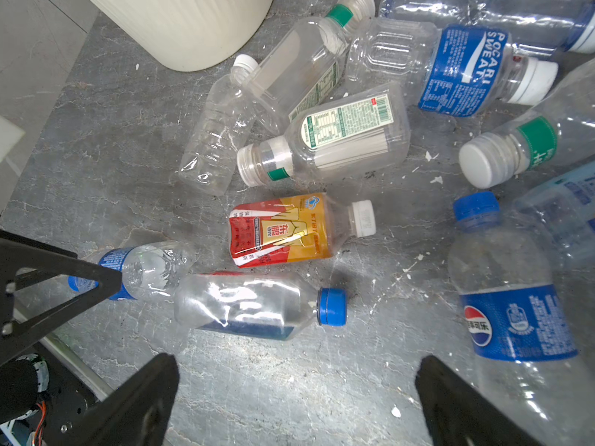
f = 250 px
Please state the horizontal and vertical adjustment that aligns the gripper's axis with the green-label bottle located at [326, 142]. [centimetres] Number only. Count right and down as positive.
[2.8, -4.9]
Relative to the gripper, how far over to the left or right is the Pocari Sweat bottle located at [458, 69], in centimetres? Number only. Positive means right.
13.1
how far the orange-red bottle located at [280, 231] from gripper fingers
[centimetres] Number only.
13.0
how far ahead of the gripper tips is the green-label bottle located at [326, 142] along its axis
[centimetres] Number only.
16.1
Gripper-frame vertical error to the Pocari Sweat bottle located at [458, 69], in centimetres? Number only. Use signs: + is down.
-10.0
